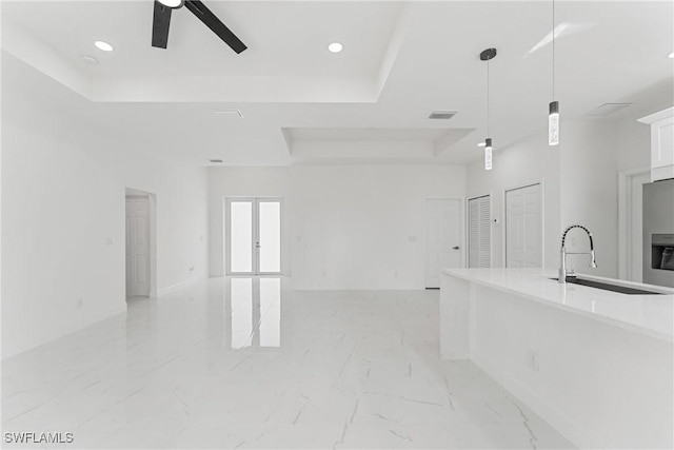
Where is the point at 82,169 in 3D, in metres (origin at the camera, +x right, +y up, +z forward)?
(-3.31, 0.73, 4.62)

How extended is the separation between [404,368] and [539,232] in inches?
116

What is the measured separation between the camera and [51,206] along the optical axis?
13.3 feet

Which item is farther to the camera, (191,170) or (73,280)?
(191,170)

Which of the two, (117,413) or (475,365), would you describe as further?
(475,365)

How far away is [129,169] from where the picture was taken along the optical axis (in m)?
5.66

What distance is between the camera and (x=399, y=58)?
2.82 m

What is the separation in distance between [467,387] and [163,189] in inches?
246

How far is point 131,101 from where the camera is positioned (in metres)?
3.74

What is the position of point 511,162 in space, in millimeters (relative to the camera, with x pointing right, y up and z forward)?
(2750, 980, 5598)

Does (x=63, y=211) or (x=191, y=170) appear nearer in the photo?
(x=63, y=211)

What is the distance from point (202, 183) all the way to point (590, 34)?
26.4 ft

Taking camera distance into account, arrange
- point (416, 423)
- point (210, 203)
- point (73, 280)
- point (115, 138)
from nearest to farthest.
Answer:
point (416, 423)
point (73, 280)
point (115, 138)
point (210, 203)

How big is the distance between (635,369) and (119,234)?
608 centimetres

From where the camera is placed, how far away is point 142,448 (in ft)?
6.80

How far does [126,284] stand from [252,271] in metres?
3.25

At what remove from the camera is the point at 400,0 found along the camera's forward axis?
2490mm

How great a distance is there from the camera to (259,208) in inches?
376

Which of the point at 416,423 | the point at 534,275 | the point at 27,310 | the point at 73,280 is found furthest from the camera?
the point at 73,280

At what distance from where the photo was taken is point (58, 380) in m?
2.96

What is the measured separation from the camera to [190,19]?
8.87 feet

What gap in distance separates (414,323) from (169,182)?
17.6 ft

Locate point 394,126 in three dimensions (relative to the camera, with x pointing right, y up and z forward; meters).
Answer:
(0.75, 1.28, 4.63)
